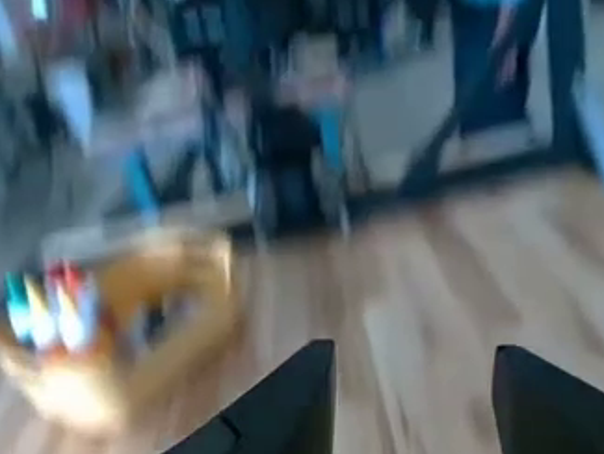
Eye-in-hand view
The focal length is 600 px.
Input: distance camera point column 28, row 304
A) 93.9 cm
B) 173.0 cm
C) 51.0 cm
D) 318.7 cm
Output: C
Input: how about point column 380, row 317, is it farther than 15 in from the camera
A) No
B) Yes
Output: B
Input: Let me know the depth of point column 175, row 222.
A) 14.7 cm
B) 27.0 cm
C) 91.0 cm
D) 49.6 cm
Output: C
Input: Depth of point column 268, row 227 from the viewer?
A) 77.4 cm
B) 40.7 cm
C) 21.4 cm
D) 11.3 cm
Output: A
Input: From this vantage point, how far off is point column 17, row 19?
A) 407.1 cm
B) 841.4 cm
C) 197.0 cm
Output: A
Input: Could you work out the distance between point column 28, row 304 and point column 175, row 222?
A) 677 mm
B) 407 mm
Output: B
